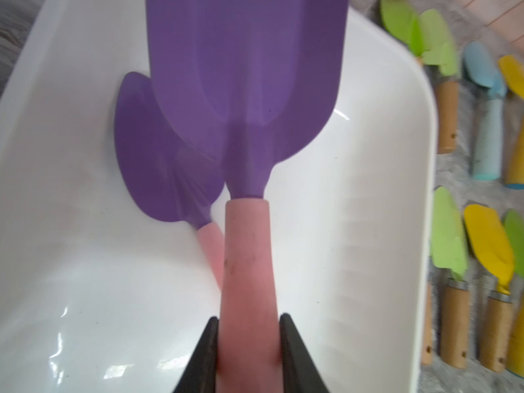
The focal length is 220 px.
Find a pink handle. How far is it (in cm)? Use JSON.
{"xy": [249, 347], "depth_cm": 7.0}
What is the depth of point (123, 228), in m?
0.15
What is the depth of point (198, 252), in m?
0.17
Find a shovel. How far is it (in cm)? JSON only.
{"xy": [485, 230], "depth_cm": 27.5}
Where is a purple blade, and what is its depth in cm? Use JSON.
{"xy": [173, 180], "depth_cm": 16.2}
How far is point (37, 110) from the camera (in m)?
0.09
